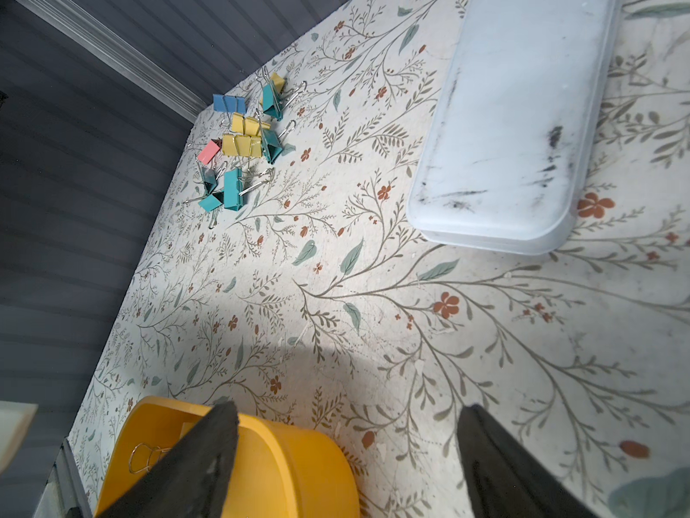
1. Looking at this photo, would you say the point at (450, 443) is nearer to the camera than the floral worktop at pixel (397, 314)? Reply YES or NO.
YES
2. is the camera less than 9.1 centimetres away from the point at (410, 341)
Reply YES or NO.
NO
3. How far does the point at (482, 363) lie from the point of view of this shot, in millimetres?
roughly 159 millimetres
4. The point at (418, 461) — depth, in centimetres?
roughly 16.5 centimetres
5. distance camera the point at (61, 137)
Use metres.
roughly 0.583 metres
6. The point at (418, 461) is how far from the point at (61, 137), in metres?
roughly 0.806 metres
